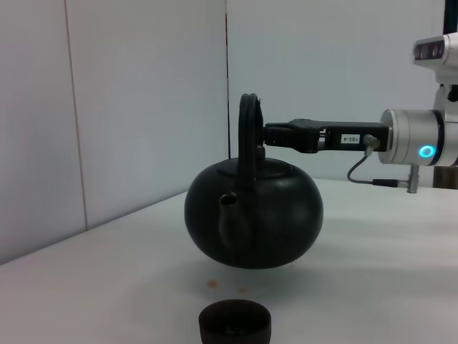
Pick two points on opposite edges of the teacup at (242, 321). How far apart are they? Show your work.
Actual span ≈ 5.0 cm
Opposite edges: (198, 321), (270, 321)
Apparent span = 270 - 198 = 72 px
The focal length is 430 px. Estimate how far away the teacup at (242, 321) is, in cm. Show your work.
Depth = focal length * actual span / apparent span = 430 * 5.0 / 72 = 29.9 cm
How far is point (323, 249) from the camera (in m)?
0.511
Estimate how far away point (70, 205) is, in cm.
59.4
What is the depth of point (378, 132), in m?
0.404
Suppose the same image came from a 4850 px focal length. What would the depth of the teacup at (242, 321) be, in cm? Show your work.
Depth = focal length * actual span / apparent span = 4850 * 5.0 / 72 = 336.8 cm
